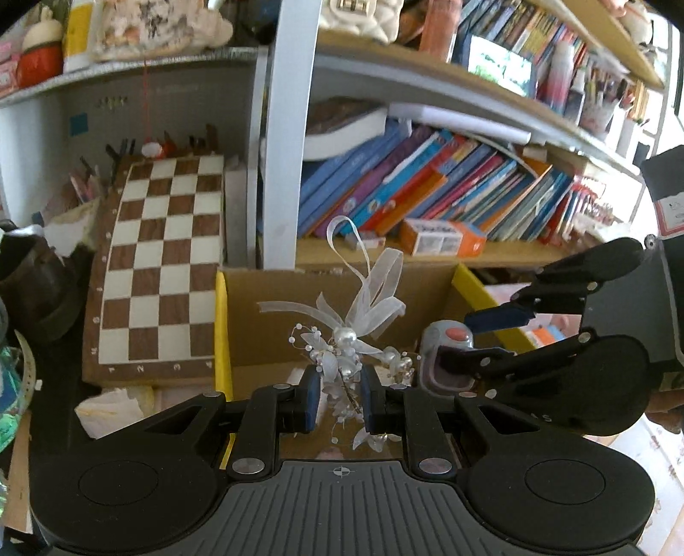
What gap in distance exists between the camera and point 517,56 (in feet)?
1.146

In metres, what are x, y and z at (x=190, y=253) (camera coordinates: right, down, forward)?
(-0.156, -0.042, 0.297)

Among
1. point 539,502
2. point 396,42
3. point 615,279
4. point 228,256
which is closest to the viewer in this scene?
point 539,502

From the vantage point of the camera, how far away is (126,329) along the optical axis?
9.78 inches

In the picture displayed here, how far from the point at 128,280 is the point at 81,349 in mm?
88

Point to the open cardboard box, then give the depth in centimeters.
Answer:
[274,317], 29.0 centimeters

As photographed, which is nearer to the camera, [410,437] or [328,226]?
[410,437]

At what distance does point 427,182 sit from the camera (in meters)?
0.479

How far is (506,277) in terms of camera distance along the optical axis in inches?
28.11

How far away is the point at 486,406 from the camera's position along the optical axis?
0.083m

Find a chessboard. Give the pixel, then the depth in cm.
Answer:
[163,265], 28.3 cm

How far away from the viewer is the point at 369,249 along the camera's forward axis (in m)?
0.480

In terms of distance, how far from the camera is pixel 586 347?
0.391 feet

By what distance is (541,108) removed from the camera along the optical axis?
375mm

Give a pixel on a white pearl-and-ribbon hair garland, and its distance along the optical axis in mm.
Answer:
[346,342], 151 mm

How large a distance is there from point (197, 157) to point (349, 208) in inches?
9.17

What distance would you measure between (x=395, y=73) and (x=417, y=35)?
83 mm

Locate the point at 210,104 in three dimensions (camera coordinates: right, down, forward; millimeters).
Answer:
(-245, -353, 476)

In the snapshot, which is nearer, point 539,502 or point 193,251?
point 539,502

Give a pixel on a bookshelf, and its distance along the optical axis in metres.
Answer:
(428, 197), 0.501 metres

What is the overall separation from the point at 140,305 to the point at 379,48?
367mm
